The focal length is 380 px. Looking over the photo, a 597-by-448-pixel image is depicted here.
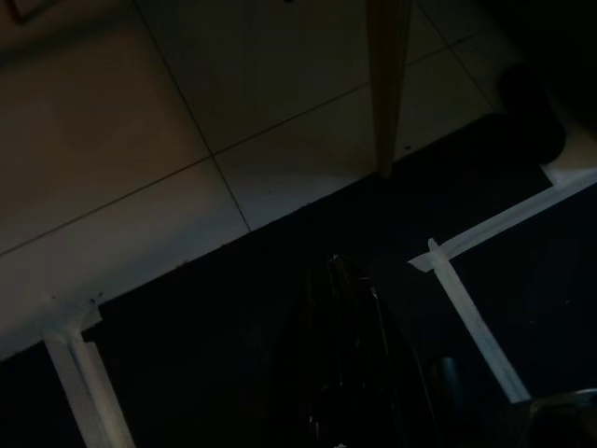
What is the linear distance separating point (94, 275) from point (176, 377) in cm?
23.3

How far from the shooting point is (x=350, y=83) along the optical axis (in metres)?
0.762

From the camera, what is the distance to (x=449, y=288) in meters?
0.663

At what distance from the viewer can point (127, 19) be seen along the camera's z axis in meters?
0.824

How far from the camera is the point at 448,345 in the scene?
643mm

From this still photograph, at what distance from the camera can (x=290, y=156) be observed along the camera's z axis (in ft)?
2.391

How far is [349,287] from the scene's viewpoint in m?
0.090

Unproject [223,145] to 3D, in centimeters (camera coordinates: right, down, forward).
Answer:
(-15.5, -15.5, 73.6)

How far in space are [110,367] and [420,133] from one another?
70.0 centimetres

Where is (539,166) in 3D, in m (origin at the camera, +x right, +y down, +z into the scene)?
(0.453, -0.111, 0.717)

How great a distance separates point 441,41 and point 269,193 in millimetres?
489

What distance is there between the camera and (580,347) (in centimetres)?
64.3

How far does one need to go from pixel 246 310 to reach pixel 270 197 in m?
0.210

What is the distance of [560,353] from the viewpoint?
641 mm

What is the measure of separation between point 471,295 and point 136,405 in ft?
1.960

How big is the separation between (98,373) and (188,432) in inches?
7.12

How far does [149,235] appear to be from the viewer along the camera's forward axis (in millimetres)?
688

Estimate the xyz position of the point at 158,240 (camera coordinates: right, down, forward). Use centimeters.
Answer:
(-26.4, 2.9, 68.6)
